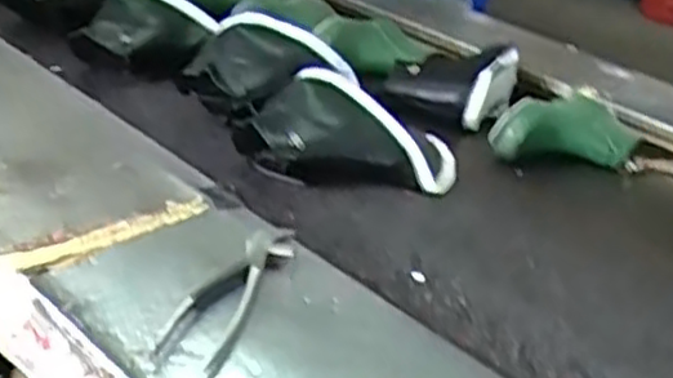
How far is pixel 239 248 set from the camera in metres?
0.704

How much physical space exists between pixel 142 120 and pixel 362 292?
18.37 inches

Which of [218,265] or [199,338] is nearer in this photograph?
[199,338]

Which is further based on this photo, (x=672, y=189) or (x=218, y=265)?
(x=672, y=189)

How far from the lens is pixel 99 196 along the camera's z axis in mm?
789

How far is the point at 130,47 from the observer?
3.601 feet

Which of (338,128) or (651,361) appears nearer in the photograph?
(651,361)

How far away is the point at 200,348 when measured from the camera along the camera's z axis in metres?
0.607

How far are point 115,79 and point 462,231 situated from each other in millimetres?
520

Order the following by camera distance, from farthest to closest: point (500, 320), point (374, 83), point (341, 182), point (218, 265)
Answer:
point (374, 83) → point (341, 182) → point (500, 320) → point (218, 265)

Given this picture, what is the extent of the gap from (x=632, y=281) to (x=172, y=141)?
1.764ft

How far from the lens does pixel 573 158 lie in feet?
3.458

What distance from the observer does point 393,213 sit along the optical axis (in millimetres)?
883

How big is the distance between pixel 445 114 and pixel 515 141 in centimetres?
12.9

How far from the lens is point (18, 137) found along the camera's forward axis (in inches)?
41.52

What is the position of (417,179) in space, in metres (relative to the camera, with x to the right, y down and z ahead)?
(0.089, -0.010, 0.937)

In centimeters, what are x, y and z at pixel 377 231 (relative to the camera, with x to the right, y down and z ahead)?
(4.0, 4.2, 84.5)

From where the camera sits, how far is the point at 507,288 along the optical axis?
78.5 centimetres

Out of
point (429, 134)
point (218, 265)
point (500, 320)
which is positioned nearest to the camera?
point (218, 265)

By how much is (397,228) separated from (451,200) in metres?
0.104

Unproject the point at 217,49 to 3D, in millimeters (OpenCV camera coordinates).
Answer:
(-145, -169, 1033)

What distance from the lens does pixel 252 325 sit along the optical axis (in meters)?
0.632
